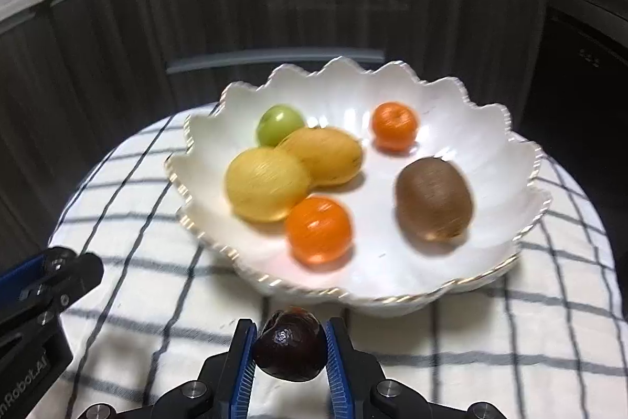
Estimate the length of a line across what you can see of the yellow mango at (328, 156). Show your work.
Real size ≈ 5.7 cm
Opposite edges: (303, 127), (349, 180)
Apparent size = √((349 − 303)² + (180 − 127)²) = 70 px
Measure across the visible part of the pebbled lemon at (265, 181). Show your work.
Real size ≈ 5.9 cm
Opposite edges: (234, 214), (291, 155)
Apparent size = √((291 − 234)² + (214 − 155)²) = 82 px
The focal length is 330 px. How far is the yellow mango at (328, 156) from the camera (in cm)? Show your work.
Depth = focal length × real size ÷ apparent size = 330 × 5.7 ÷ 70 = 26.9 cm
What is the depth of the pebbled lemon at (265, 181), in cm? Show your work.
Depth = focal length × real size ÷ apparent size = 330 × 5.9 ÷ 82 = 23.7 cm
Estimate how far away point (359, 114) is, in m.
0.32
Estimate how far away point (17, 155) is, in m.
0.66
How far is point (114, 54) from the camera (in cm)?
73.5
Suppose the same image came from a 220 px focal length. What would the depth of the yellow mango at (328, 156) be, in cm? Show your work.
Depth = focal length × real size ÷ apparent size = 220 × 5.7 ÷ 70 = 17.9 cm
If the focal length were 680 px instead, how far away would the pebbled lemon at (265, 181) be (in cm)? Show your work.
Depth = focal length × real size ÷ apparent size = 680 × 5.9 ÷ 82 = 48.9 cm
